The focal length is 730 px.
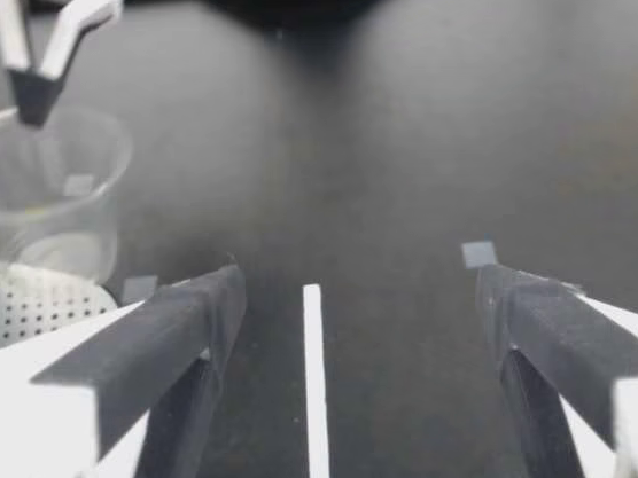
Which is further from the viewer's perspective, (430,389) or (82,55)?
(82,55)

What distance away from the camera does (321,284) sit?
0.439 m

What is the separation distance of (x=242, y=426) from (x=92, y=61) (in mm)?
334

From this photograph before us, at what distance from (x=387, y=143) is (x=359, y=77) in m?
0.070

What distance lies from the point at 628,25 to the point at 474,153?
179mm

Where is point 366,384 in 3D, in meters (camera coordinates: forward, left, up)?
(0.399, -0.026, -0.080)

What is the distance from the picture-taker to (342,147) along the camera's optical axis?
0.502 meters

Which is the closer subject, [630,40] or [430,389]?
[430,389]

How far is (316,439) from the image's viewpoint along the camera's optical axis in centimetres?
38.3

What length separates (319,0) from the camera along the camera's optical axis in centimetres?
59.9

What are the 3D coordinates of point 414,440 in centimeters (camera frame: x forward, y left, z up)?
(37.7, -5.0, -10.5)

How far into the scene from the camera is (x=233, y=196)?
1.596ft

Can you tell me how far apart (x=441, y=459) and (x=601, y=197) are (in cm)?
20.1

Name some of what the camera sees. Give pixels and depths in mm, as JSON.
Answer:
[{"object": "tape strip", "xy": [312, 390], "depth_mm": 399}, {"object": "cup tray", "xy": [28, 303], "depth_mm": 431}]

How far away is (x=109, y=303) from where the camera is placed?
0.420m

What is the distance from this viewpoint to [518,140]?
490 millimetres

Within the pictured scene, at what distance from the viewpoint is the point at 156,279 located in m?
0.454

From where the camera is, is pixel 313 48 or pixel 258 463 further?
pixel 313 48
